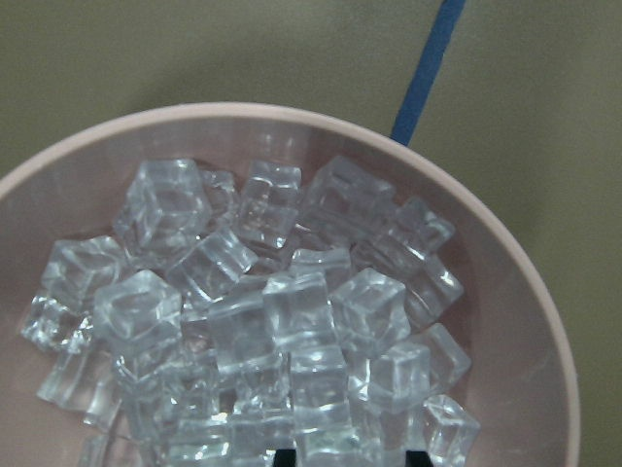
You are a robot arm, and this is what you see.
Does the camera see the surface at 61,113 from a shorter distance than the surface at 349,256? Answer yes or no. No
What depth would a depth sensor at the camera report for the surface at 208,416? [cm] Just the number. 16.9
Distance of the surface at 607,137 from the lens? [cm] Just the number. 21.2
